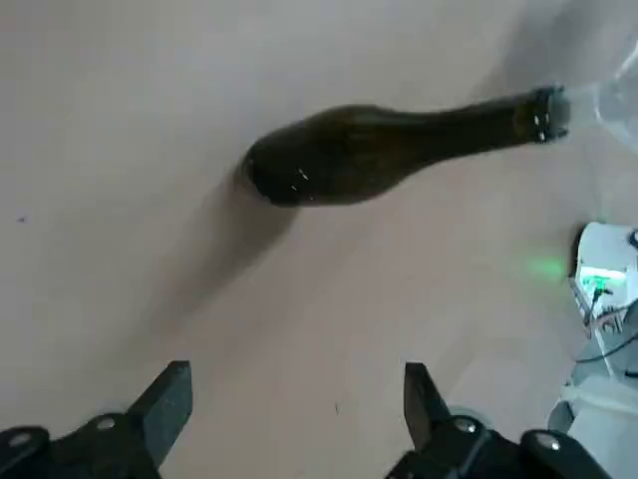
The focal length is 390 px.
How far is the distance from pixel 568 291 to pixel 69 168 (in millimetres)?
940

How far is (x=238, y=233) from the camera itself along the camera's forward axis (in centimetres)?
41.5

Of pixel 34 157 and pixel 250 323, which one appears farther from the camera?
pixel 250 323

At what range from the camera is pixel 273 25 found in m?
0.421

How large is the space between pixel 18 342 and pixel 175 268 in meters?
0.136

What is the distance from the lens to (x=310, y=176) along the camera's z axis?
0.335m

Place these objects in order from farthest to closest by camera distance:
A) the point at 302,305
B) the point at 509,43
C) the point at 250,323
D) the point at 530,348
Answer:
the point at 530,348, the point at 509,43, the point at 302,305, the point at 250,323

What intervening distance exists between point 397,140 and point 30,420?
0.373 metres

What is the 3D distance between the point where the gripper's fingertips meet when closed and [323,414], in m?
0.374

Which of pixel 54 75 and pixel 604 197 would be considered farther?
pixel 604 197

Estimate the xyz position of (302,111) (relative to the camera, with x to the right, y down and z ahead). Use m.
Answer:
(-0.021, -0.155, 0.449)

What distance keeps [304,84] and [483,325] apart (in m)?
0.502

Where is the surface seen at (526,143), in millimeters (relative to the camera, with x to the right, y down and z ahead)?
(115, -57, 215)

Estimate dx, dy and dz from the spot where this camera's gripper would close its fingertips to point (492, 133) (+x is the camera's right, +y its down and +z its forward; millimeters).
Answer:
(107, -115, 65)

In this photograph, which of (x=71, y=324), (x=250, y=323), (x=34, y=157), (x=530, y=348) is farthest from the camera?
(x=530, y=348)

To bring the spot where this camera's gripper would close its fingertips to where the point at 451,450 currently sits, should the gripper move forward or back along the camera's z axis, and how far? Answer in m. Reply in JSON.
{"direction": "back", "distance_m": 0.068}

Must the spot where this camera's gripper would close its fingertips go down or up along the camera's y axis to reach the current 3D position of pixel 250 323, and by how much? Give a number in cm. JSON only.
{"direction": "down", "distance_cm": 3.7}

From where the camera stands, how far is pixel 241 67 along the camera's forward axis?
40.5 cm

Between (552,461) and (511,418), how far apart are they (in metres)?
0.790

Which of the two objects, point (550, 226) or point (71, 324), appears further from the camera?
point (550, 226)

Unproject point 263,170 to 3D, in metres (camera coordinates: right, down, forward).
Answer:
(-0.058, -0.075, 0.390)

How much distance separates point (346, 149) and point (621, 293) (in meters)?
0.843

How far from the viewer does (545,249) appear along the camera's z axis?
783mm

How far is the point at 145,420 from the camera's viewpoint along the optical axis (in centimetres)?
10.7

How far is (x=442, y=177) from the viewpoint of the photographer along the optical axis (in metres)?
0.593

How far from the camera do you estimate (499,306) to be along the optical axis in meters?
0.700

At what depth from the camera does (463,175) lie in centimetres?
62.0
